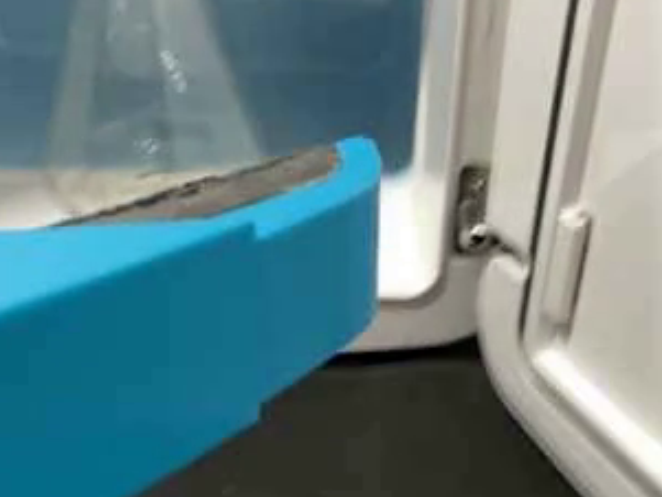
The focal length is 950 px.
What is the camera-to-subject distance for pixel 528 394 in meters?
0.304

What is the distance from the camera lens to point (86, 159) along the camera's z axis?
0.364 metres

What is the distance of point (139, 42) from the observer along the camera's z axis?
0.346 m

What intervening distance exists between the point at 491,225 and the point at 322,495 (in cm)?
10.1

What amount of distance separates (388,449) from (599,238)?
101 millimetres

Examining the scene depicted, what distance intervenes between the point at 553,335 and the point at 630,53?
0.092 m

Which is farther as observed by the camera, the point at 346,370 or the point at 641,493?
the point at 346,370

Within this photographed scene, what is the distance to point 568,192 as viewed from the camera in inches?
10.49

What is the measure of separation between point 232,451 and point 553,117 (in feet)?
0.476

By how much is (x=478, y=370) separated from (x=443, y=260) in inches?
1.82

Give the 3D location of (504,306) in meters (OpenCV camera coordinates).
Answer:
(0.057, 0.019, 0.308)

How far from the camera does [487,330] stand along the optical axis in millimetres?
324

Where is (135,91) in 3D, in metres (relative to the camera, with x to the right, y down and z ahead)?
(-0.067, -0.055, 0.352)

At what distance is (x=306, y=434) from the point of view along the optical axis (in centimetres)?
31.6

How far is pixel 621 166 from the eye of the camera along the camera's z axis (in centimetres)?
24.9

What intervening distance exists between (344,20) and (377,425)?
24.5 cm

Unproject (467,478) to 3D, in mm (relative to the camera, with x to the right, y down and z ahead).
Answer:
(43, 73, 299)

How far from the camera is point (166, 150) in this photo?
361 mm

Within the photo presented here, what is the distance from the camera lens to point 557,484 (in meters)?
0.296
